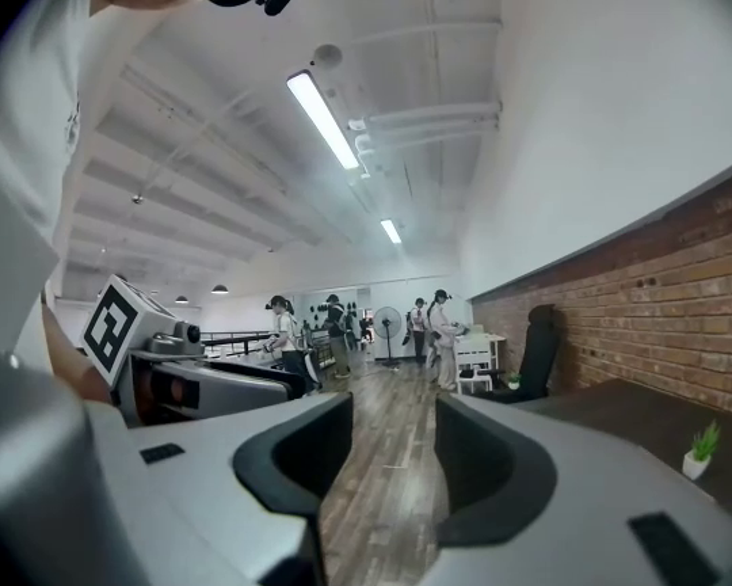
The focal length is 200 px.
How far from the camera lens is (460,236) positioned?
4023 millimetres

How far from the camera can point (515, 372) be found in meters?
1.886

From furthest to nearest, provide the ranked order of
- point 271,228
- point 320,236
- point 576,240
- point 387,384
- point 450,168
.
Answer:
1. point 320,236
2. point 271,228
3. point 387,384
4. point 450,168
5. point 576,240

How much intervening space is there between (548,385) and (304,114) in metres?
3.412

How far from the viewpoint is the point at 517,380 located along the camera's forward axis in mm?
959

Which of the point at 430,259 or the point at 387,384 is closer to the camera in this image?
the point at 387,384

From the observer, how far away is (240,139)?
6.325 ft

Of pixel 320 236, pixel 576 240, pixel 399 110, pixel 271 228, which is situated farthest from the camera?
pixel 320 236

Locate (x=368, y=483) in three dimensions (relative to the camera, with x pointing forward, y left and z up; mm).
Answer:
(1149, 29, -1351)

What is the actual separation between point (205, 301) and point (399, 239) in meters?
5.334

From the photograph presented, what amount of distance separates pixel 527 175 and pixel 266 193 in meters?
3.537

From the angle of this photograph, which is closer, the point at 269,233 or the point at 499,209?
the point at 499,209

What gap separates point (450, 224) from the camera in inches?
157.32

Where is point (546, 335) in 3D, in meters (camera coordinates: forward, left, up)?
(1.022, -1.174, -0.286)

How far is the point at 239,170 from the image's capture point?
248.6 cm

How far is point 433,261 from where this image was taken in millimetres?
4283

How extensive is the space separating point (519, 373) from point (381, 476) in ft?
4.333

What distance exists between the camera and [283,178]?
9.028 ft

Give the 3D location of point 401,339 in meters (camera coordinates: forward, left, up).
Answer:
(4.387, -0.780, -1.035)

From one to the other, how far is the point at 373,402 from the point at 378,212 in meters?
2.910

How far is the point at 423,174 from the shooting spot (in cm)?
252.3

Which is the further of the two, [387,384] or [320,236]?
[320,236]

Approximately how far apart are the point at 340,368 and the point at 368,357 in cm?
86.3
